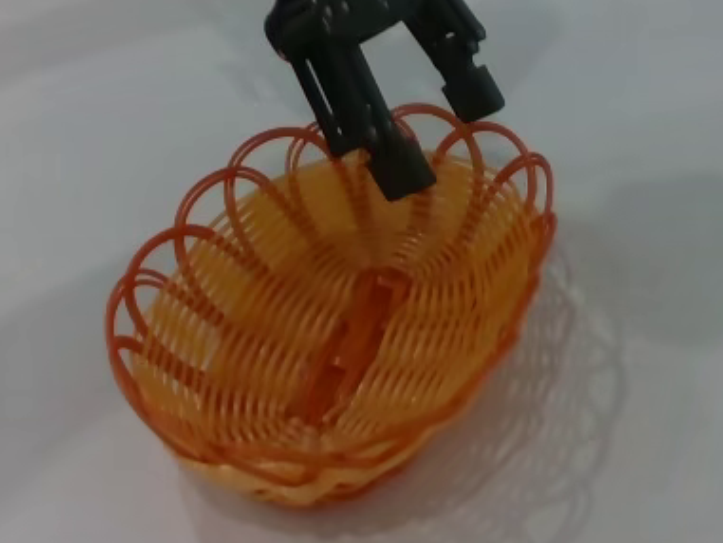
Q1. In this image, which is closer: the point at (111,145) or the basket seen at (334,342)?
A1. basket seen at (334,342)

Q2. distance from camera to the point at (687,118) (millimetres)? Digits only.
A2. 481

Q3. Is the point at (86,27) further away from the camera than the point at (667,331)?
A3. Yes.

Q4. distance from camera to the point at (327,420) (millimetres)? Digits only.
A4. 352

